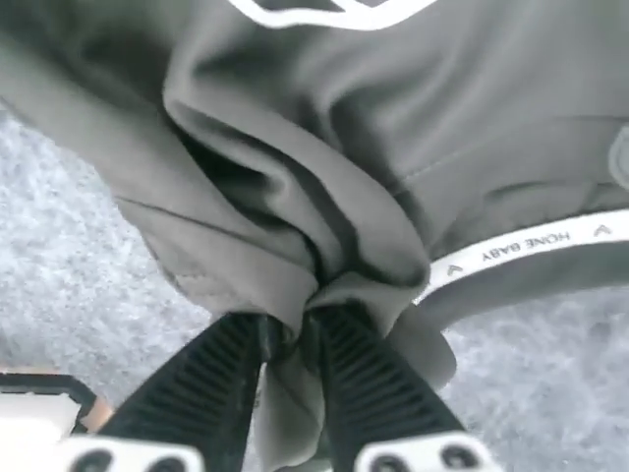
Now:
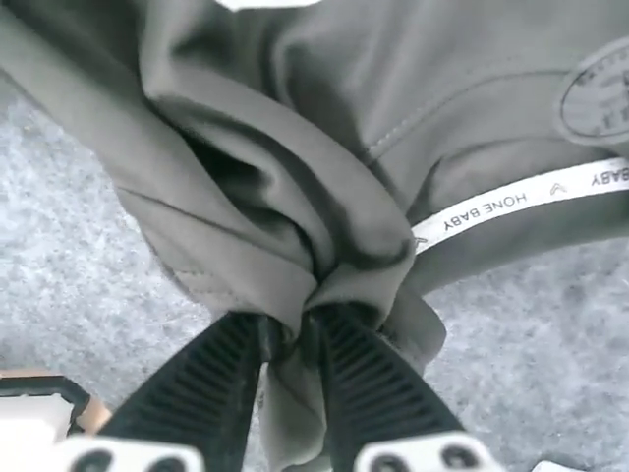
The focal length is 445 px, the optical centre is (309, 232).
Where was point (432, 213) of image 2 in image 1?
[471, 243]
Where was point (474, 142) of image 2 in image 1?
[526, 179]
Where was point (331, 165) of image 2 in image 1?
[382, 194]
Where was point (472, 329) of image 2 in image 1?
[494, 358]
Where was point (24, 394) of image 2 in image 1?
[29, 392]
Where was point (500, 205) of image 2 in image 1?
[542, 241]
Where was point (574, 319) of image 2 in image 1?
[597, 354]
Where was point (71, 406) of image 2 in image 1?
[78, 406]
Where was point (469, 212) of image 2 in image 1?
[509, 246]
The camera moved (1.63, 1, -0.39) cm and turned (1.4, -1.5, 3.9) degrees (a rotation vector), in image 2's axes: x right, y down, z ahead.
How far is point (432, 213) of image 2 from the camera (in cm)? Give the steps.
Match in image 1: (471, 243)
Lens distortion: small
Without the rotation = (471, 243) rotated by (-1.4, 1.5, -3.9) degrees = (485, 242)
Disparity in x = 485 - 432 = 53 px
Pixels from centre = 485 - 309 = 176 px
Depth = (focal length × move right - pixels from centre × move ahead) / disparity = (445 × 1.63 - 176 × (-0.39)) / 53 = (725.35 - (-68.64)) / 53 = 793.99 / 53 = 15.0 cm
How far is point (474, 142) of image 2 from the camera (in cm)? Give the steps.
Match in image 1: (526, 179)
Lens distortion: small
Without the rotation = (526, 179) rotated by (-1.4, 1.5, -3.9) degrees = (536, 174)
Disparity in x = 536 - 474 = 62 px
Pixels from centre = 536 - 309 = 227 px
Depth = (focal length × move right - pixels from centre × move ahead) / disparity = (445 × 1.63 - 227 × (-0.39)) / 62 = (725.35 - (-88.53)) / 62 = 813.88 / 62 = 13.1 cm
